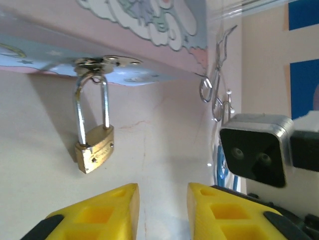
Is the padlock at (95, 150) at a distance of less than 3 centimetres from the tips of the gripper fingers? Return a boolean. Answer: false
